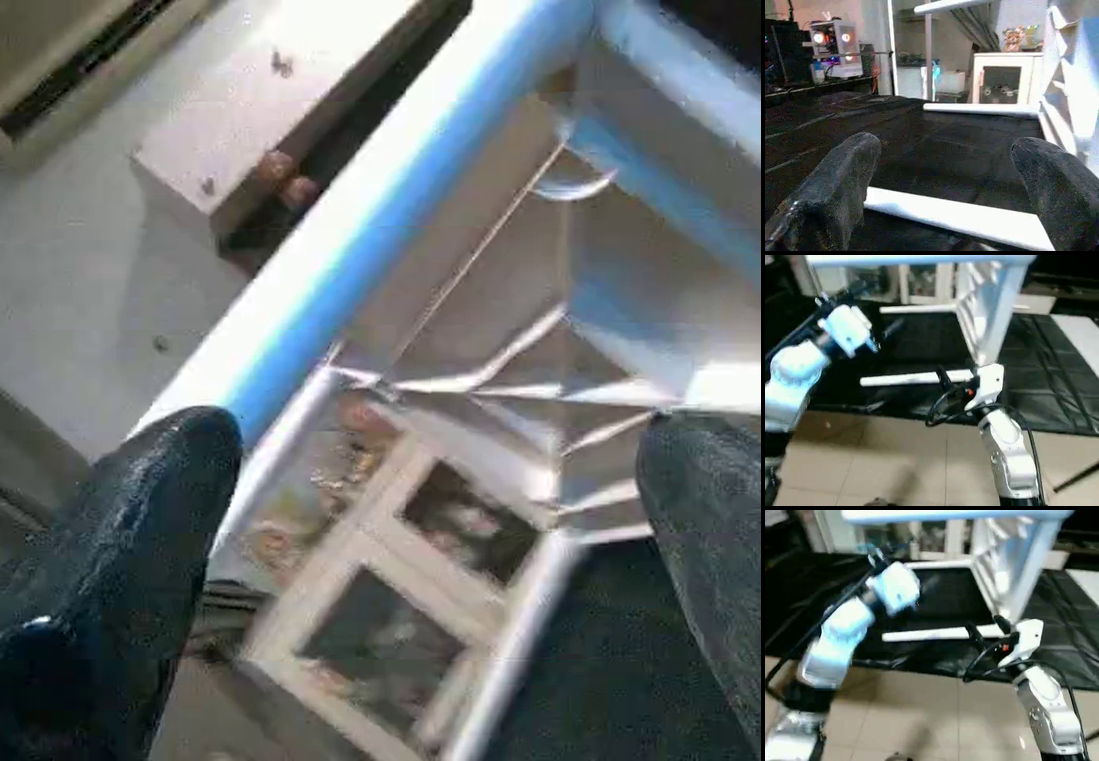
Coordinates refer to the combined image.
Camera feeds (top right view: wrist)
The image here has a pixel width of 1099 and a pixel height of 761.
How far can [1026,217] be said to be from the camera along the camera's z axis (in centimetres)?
22.5

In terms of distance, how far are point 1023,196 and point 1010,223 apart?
0.290ft

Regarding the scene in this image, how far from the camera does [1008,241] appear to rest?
21.2 centimetres

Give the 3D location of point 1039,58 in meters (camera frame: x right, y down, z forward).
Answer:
(0.558, -0.356, 1.057)

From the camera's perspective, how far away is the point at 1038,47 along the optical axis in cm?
118.4

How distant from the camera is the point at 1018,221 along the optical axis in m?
0.22

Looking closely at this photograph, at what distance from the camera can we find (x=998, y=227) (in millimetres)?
221

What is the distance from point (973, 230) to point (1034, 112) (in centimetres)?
49.9

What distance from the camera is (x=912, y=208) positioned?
254mm

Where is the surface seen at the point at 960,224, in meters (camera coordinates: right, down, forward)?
(0.033, 0.109, 0.233)

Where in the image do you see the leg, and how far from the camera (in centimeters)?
(958, 216), 23.8 centimeters

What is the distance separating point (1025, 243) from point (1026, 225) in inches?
0.76

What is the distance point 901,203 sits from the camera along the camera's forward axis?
26.2 centimetres

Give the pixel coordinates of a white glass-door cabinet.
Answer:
(1000, 83)

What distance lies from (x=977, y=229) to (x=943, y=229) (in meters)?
0.04

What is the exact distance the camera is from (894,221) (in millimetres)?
258
